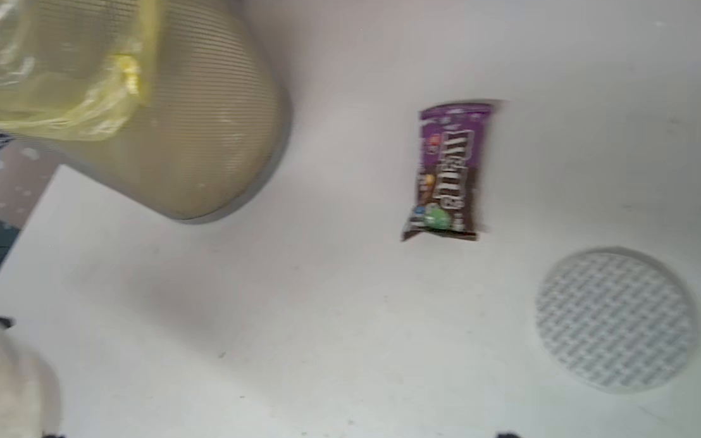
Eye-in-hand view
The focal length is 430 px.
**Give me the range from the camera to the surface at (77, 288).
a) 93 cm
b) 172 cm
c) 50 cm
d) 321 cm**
c)

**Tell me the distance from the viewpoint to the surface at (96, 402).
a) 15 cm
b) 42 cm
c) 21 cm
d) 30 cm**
b)

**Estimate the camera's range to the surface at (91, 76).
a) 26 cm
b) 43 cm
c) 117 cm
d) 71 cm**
a)

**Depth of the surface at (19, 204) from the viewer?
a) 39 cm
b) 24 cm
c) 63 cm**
c)

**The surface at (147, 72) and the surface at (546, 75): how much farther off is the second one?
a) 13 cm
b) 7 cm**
a)

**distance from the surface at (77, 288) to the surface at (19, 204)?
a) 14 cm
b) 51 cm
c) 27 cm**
c)

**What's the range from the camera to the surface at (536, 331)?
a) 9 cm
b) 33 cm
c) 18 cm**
b)

